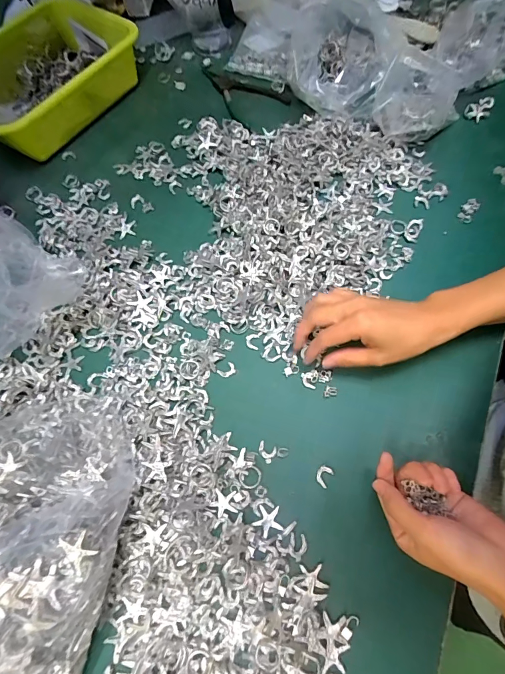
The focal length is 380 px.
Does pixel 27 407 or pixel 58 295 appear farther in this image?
pixel 58 295

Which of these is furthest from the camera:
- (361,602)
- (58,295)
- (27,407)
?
(58,295)

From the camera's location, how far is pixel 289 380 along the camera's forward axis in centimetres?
39.4

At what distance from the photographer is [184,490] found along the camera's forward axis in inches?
13.76

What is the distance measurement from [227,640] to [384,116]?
2.031 ft

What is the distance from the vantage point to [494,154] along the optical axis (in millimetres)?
492

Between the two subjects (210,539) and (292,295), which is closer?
(210,539)

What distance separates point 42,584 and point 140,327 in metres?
0.26

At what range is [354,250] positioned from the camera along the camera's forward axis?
1.455 ft

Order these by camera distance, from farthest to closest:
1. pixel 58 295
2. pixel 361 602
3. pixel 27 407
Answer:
pixel 58 295 → pixel 27 407 → pixel 361 602

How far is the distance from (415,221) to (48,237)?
1.526 feet

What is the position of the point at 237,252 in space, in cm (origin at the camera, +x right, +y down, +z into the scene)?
(-1.4, -10.0, 47.5)

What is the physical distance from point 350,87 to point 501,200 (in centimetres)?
27.8

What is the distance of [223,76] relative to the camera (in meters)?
0.64

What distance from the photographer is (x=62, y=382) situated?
43.0cm

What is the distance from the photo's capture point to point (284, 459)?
0.36 metres

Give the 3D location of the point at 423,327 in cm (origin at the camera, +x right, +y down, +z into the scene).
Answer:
(15.5, -0.7, 32.2)

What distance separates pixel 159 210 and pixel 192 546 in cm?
41.3

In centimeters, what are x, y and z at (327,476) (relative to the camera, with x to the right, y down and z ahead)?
(7.3, 13.3, 34.2)

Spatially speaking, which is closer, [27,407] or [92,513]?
[92,513]

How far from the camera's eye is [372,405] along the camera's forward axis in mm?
367

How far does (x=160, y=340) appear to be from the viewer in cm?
44.1

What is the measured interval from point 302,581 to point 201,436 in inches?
6.30
